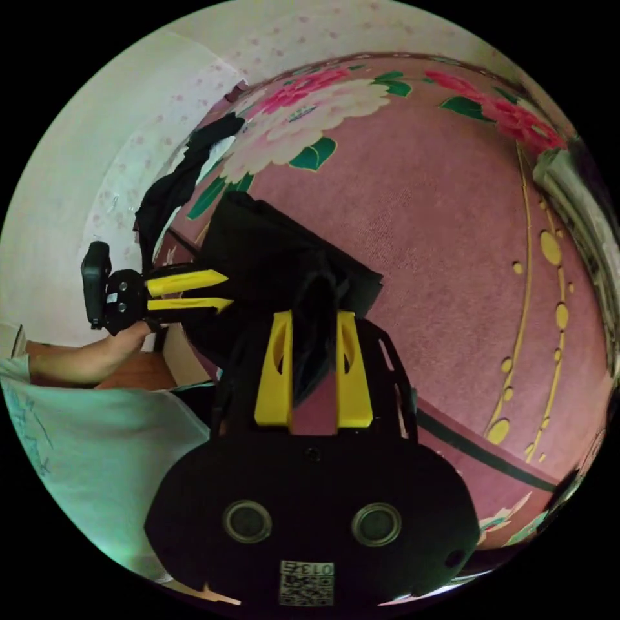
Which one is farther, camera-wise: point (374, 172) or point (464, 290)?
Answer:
point (374, 172)
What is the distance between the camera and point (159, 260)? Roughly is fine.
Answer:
69 centimetres
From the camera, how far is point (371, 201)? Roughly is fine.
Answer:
27 centimetres
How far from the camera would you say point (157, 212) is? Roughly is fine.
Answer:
64 centimetres
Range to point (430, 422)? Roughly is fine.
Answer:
19 centimetres
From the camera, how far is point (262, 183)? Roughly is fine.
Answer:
41 centimetres
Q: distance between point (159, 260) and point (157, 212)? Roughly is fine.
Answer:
25 centimetres
